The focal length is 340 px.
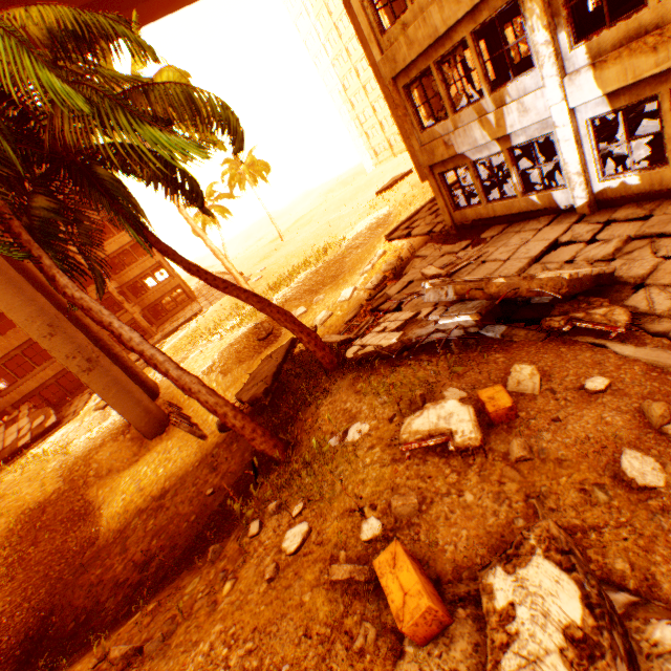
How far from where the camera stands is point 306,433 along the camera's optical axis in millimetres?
6949

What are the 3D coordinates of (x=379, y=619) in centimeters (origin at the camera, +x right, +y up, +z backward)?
(44, -284, -337)

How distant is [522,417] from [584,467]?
963 mm

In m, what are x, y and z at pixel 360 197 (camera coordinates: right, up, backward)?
(3.55, 19.88, -48.38)

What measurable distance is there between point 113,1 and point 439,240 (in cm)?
2120

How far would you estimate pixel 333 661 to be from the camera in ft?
10.5

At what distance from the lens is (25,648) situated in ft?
27.0

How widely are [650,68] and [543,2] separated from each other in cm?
256

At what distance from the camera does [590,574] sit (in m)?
2.61

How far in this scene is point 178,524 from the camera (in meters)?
9.38

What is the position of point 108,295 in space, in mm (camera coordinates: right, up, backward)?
(-20519, 3649, -30328)

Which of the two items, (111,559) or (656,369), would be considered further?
(111,559)

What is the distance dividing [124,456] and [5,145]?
1481 cm

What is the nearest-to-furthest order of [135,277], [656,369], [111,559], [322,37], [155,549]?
[656,369] < [155,549] < [111,559] < [135,277] < [322,37]

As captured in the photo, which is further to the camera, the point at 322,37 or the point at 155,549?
the point at 322,37

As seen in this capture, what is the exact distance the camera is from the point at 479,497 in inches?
157

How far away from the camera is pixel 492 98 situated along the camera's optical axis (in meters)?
9.13

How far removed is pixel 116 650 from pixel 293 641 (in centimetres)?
294

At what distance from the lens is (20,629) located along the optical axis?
8.79m

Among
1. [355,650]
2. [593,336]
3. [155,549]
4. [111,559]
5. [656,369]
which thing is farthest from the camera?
[111,559]

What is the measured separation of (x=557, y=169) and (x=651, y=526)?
42.3 ft

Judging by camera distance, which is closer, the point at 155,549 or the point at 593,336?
the point at 593,336

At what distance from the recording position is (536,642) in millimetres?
2449
